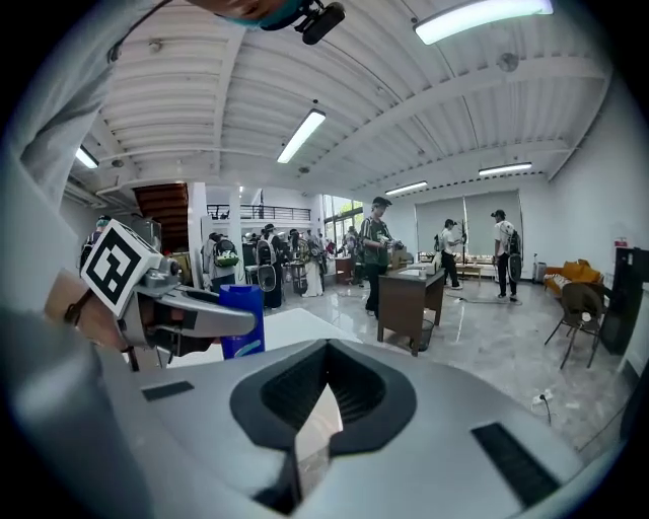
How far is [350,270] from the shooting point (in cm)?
457.9

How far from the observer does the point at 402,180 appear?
372.3 cm

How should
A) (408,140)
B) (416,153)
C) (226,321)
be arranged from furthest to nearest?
1. (416,153)
2. (408,140)
3. (226,321)

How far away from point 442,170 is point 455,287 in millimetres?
2940

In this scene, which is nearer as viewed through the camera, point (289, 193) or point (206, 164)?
point (206, 164)

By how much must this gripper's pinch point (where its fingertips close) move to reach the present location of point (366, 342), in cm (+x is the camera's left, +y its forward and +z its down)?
(-46.6, 149.4, 86.2)

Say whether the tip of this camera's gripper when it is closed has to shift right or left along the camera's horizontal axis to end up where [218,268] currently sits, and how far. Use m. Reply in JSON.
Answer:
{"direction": "left", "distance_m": 1.602}

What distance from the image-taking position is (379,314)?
1.54 metres

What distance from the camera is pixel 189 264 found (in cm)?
241.4

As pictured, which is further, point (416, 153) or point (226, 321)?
point (416, 153)

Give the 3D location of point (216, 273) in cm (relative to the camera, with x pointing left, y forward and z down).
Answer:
(164.4, 197.8, 15.9)

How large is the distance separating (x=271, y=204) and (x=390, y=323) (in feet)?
16.38

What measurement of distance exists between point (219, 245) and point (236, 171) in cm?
194.0

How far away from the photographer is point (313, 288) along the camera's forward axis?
3403 mm

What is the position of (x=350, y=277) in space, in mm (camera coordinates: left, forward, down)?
(-724, 4577, 450)

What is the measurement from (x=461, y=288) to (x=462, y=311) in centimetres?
152.0

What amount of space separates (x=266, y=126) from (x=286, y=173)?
162.4 centimetres

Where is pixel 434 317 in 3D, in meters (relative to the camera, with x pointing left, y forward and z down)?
(-1.605, 1.911, 0.823)

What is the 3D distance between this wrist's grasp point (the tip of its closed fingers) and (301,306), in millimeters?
2895

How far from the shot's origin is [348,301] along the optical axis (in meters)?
3.04

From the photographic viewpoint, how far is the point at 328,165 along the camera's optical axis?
9.304ft

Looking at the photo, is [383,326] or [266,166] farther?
[266,166]

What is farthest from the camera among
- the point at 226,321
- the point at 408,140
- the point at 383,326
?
the point at 408,140

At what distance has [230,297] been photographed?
0.15 metres

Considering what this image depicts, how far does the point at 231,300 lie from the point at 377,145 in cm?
335.5

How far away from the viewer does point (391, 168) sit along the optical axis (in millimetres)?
3257

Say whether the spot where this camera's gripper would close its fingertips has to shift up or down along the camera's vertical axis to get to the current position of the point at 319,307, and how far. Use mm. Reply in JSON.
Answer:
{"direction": "down", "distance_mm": 794}
